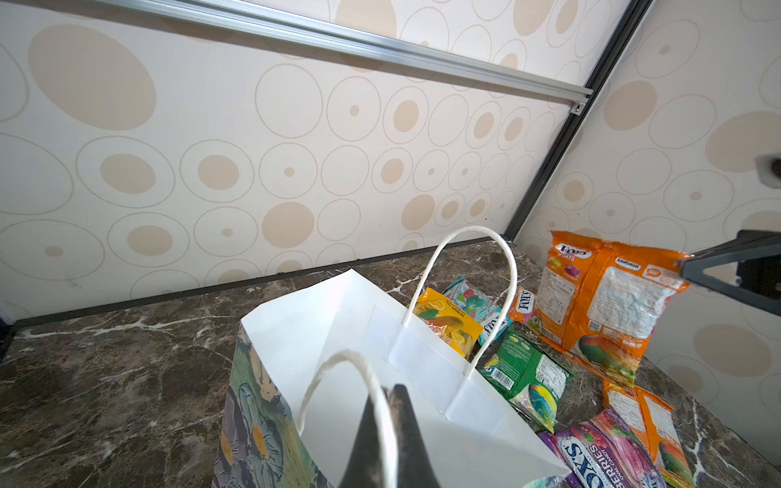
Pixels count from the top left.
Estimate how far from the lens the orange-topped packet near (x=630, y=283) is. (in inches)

11.1

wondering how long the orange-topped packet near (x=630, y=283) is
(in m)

0.137

